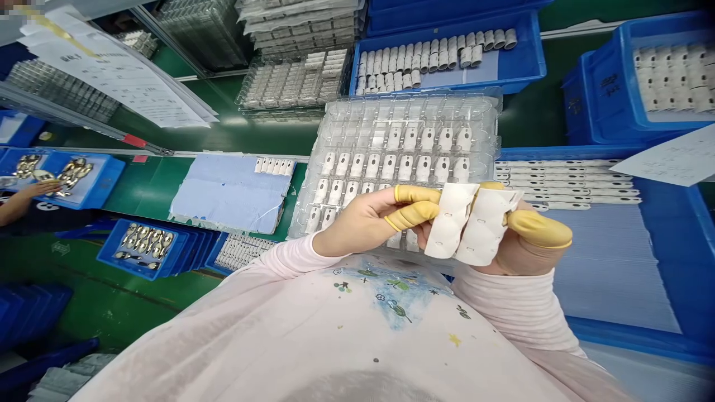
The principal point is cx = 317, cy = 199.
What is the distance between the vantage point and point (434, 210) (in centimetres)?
12.9

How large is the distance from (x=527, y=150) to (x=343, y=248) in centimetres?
73.9

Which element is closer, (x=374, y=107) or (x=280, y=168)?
(x=374, y=107)

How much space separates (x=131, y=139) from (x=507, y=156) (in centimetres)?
139.8

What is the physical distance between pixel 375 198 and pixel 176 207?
0.918 metres

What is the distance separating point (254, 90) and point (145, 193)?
33.84 inches

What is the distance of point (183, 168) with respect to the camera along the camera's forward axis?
89.8cm

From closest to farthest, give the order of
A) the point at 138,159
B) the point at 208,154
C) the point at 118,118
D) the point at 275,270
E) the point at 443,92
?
the point at 275,270, the point at 443,92, the point at 208,154, the point at 138,159, the point at 118,118

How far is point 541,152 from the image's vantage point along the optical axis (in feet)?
1.658

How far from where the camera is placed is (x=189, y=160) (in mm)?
910

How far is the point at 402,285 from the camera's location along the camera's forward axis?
0.215 metres

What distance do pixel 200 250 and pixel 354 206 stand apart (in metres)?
1.602

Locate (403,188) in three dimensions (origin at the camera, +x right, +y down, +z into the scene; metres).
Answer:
(0.071, -0.012, 0.145)

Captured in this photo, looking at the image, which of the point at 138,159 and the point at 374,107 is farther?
the point at 138,159

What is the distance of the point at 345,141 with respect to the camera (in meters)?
0.425

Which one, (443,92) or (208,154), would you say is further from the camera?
(208,154)

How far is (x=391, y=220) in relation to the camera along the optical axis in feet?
0.479

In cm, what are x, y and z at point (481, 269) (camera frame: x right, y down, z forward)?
(16.7, 9.4, 17.7)

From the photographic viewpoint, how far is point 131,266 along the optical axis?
1293 millimetres

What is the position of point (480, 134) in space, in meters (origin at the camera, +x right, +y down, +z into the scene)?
(0.329, -0.176, 0.353)

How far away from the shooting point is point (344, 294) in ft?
0.633

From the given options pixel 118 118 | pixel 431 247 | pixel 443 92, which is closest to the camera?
pixel 431 247

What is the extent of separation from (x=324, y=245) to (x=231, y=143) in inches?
74.39
